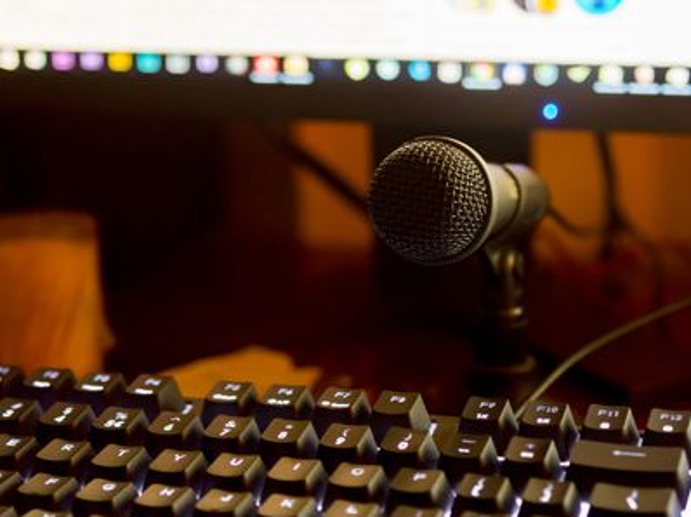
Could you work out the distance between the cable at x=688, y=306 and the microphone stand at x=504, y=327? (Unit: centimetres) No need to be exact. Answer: 8 cm.
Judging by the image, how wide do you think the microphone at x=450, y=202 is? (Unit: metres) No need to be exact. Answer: 0.04 m.
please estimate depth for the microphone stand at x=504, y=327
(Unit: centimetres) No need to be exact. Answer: 73 cm.
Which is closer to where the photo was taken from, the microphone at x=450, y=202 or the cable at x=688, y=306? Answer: The microphone.
